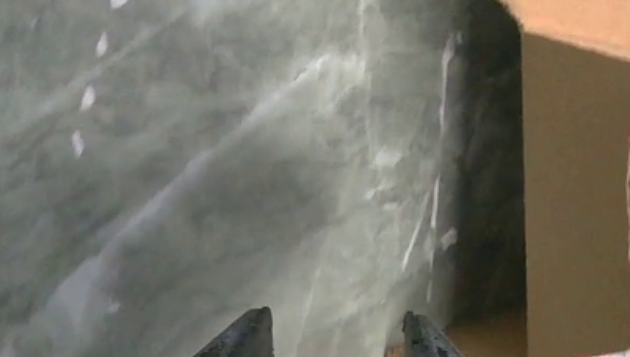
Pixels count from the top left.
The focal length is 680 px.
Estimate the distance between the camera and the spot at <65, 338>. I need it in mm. 139 millimetres.
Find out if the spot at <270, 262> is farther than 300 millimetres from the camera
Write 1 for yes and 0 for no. 0
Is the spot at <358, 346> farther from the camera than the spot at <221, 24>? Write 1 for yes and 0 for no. 1
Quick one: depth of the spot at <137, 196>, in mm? 145 millimetres.
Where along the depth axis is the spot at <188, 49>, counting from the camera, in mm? 148 millimetres.
